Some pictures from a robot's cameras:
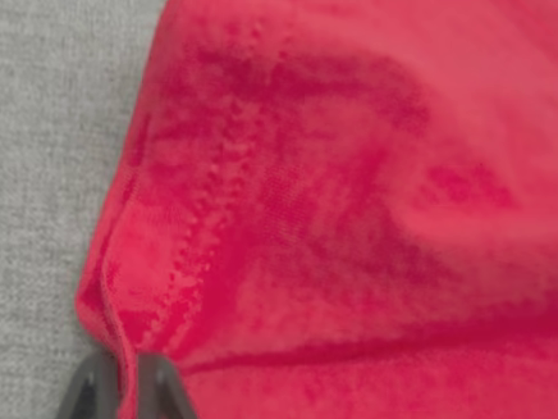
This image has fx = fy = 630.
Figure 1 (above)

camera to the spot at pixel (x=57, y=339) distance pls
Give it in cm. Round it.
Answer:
about 9 centimeters
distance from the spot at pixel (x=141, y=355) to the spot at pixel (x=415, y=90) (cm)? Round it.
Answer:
about 6 centimeters
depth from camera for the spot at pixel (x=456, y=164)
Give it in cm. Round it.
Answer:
about 11 centimeters
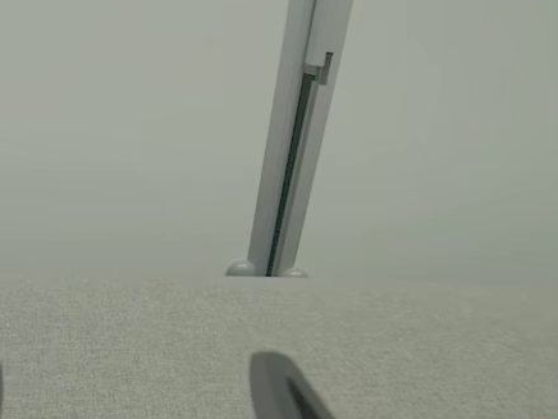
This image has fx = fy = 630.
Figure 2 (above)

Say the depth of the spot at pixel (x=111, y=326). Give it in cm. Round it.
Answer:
about 39 centimeters
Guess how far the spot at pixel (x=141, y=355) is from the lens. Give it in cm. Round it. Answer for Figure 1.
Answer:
about 9 centimeters
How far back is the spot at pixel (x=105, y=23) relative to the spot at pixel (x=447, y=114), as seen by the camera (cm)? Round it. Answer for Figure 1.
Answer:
about 4 centimeters
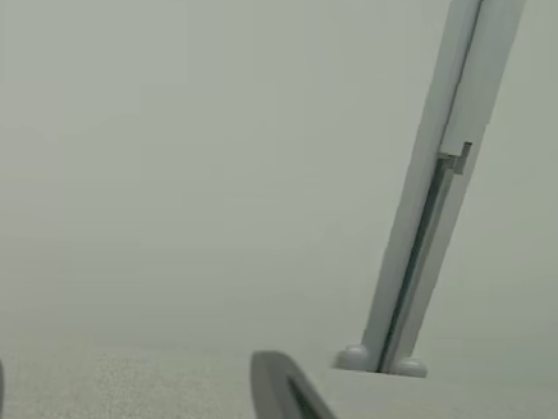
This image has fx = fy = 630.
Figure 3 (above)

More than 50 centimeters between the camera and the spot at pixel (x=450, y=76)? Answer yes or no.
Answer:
yes
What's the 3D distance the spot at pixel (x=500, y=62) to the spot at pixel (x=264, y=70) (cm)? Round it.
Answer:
about 24 centimeters
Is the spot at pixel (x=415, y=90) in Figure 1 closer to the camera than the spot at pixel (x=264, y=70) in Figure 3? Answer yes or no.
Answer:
yes
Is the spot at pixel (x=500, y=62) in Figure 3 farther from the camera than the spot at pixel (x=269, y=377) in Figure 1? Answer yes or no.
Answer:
yes
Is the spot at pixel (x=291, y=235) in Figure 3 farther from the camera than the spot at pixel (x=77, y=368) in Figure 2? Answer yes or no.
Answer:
yes
